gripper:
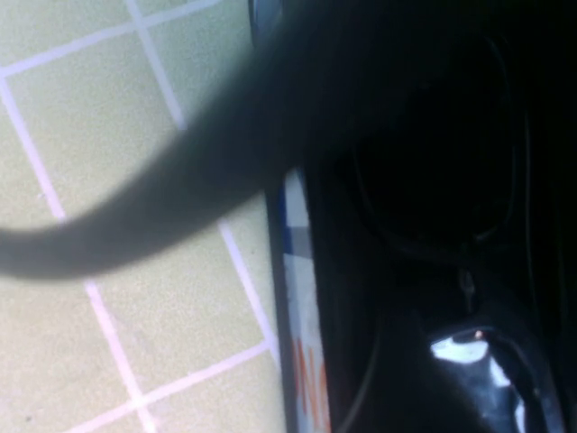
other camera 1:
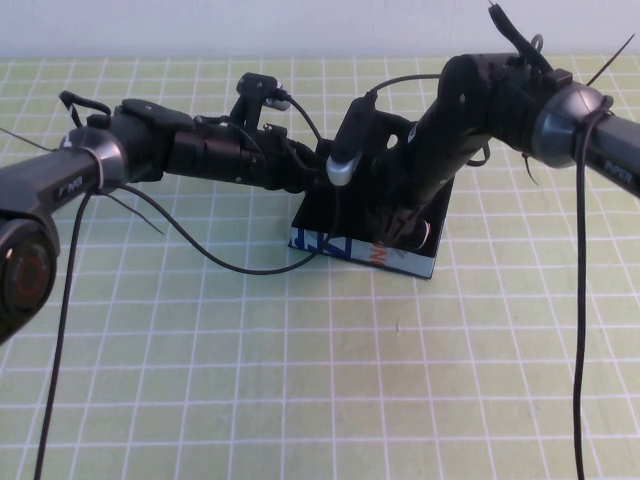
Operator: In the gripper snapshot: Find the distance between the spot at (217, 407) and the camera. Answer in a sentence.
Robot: The spot at (217, 407) lies at roughly 159 mm from the camera.
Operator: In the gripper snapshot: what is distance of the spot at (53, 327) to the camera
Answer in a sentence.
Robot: The camera's distance to the spot at (53, 327) comes out to 149 mm.
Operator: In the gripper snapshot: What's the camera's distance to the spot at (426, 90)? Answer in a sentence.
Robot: Along the camera's viewing axis, the spot at (426, 90) is 154 mm out.
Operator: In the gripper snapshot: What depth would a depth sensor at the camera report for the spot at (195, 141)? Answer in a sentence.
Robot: Relative to the camera, the spot at (195, 141) sits at a depth of 152 mm.
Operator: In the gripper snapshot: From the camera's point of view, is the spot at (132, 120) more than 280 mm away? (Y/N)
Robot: N
